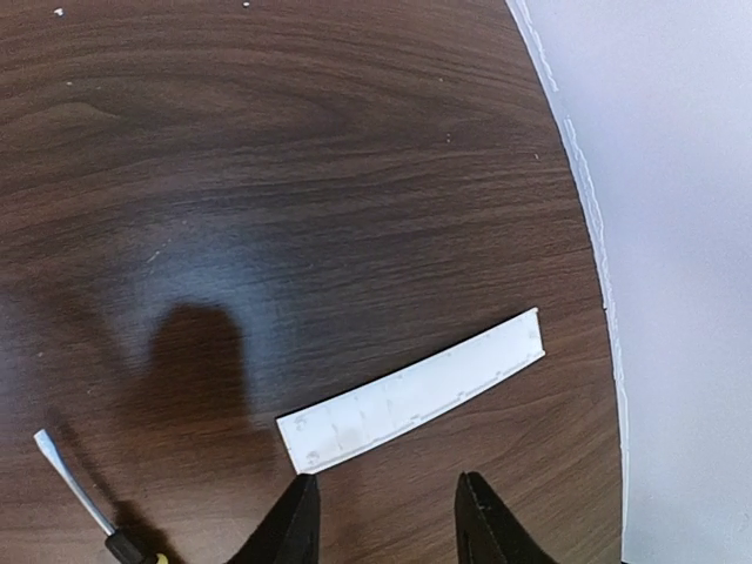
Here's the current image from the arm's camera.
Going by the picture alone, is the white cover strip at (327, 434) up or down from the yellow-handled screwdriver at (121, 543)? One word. up
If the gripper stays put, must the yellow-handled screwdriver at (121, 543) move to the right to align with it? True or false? true
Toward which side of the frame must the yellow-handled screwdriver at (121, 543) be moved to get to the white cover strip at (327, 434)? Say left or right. right
